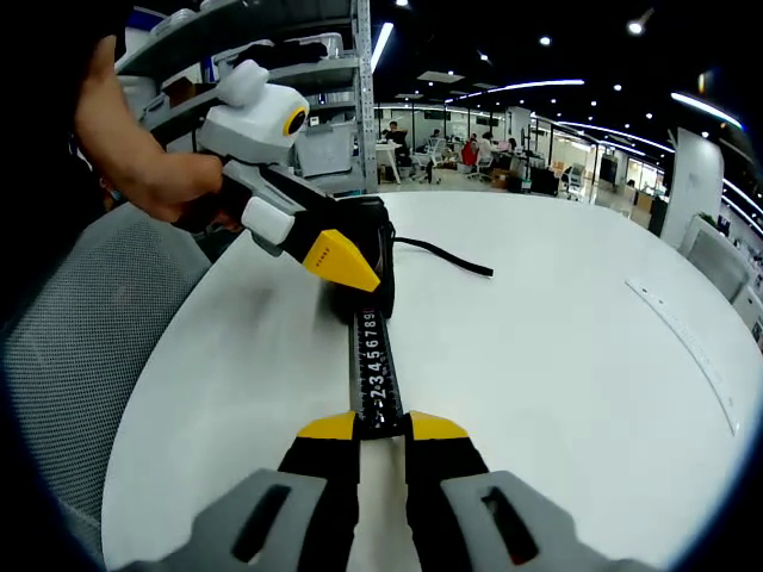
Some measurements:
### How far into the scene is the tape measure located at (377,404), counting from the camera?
12.0 cm or so.

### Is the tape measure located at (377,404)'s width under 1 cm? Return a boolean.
false

